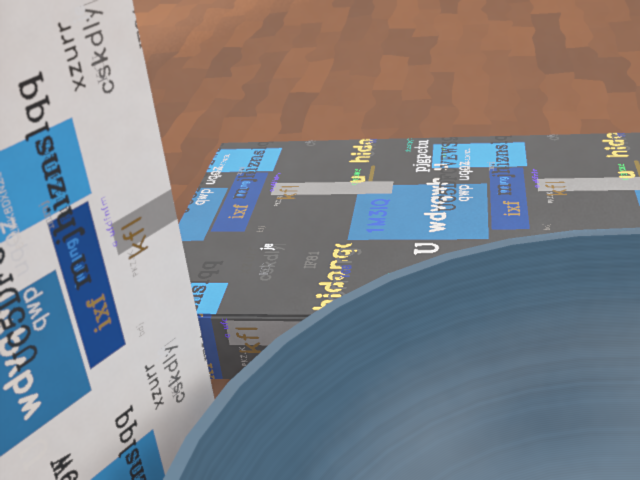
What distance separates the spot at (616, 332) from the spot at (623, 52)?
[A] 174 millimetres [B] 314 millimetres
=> [B]
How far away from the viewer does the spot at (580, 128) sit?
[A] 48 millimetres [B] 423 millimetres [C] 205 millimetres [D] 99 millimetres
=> [B]
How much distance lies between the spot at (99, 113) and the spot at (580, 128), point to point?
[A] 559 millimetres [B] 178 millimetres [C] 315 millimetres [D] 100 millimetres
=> [C]
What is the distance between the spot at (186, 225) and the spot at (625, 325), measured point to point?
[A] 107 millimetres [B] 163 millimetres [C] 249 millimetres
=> [B]
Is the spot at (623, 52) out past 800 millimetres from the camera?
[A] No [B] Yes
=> [A]
